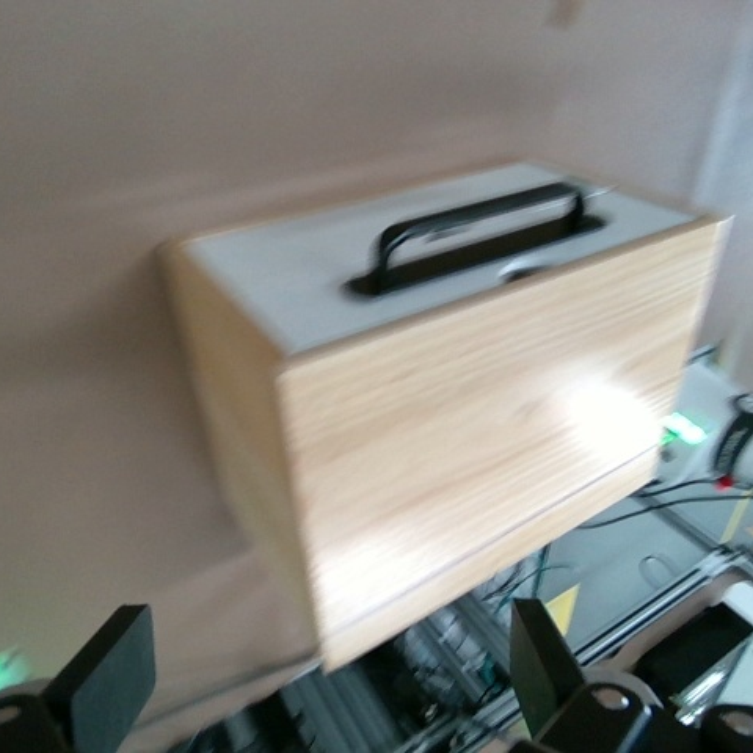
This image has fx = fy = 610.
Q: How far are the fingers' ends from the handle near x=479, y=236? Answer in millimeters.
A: Around 295 mm to the handle near x=479, y=236.
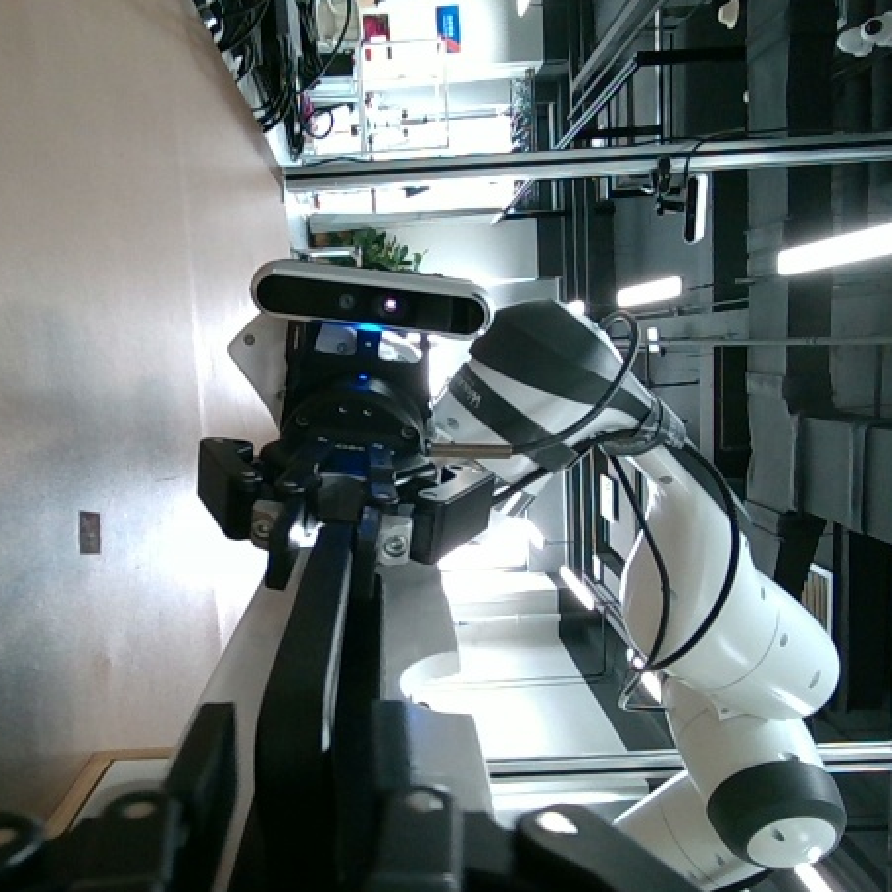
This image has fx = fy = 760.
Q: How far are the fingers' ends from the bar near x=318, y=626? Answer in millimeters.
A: Around 25 mm to the bar near x=318, y=626.
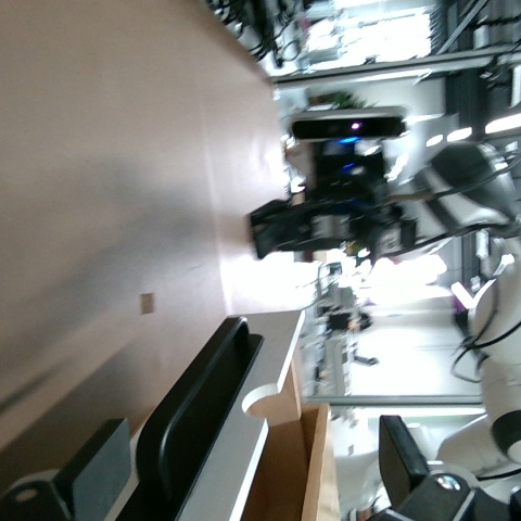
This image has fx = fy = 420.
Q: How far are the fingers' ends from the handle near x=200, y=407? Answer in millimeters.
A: Around 85 mm to the handle near x=200, y=407.
